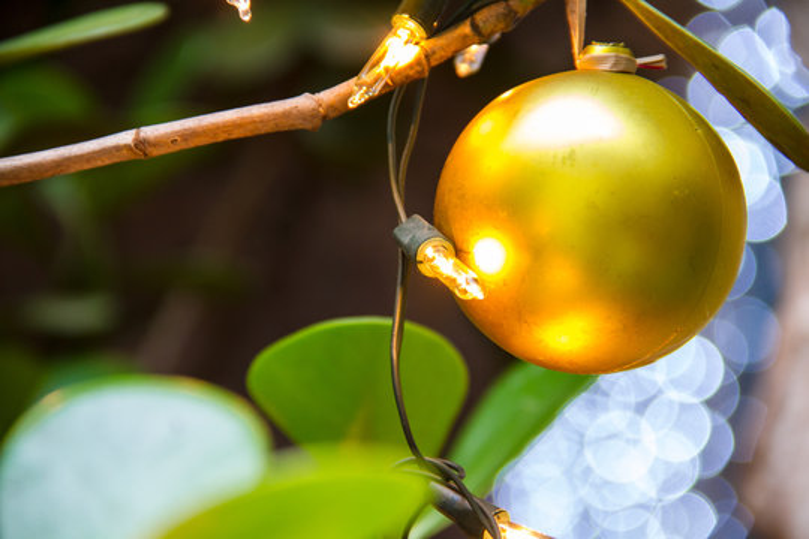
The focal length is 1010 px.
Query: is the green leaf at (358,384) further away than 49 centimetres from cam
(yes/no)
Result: No.
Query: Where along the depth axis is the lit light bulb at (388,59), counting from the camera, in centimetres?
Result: Looks like 19.9 centimetres.
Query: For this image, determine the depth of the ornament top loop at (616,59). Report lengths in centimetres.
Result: The ornament top loop at (616,59) sits about 20.1 centimetres away.
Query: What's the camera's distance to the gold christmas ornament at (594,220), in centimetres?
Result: About 18.2 centimetres.
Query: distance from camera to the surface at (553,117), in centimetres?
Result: That's 18.8 centimetres.
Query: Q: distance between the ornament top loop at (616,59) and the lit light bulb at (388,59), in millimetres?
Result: Around 45 millimetres, point to point.
